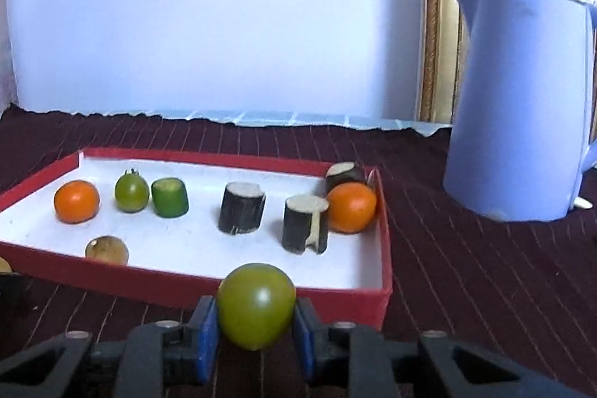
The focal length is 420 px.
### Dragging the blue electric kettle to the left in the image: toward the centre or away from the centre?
Toward the centre.

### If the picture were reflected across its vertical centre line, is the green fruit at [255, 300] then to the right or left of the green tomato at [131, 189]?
Left.

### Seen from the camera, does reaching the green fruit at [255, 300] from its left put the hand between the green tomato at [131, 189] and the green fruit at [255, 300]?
Yes.

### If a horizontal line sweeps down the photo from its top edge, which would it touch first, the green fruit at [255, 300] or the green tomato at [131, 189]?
The green tomato.

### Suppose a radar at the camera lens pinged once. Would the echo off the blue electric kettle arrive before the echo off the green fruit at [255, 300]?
No.

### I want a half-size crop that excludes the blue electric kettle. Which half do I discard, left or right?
Right.

